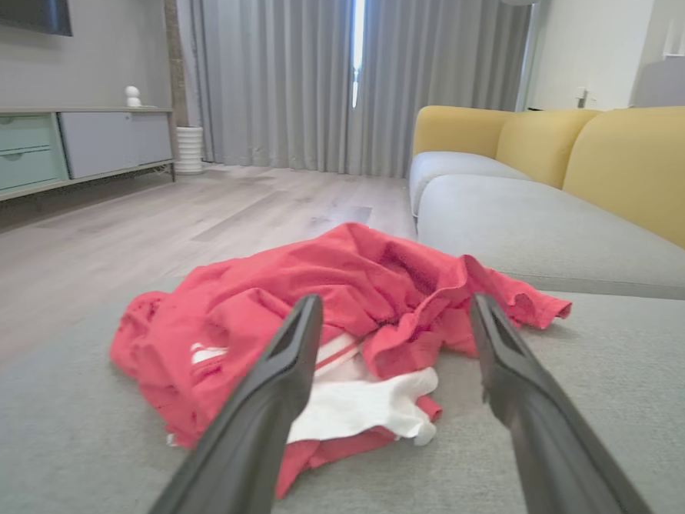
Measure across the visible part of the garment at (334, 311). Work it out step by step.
Real size ≈ 9.6 cm
Edge pixels: (311, 240), (352, 368)
Size in the image = sqrt((352 - 311)^2 + (368 - 240)^2) = 134 px
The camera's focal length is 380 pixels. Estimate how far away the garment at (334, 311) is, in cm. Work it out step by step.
Depth = focal length * real size / size in the image = 380 * 9.6 / 134 = 27.2 cm
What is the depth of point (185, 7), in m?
3.092
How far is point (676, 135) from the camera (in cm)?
99.1
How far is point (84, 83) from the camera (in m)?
2.214
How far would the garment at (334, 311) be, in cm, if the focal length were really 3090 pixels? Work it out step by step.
Depth = focal length * real size / size in the image = 3090 * 9.6 / 134 = 221.4 cm
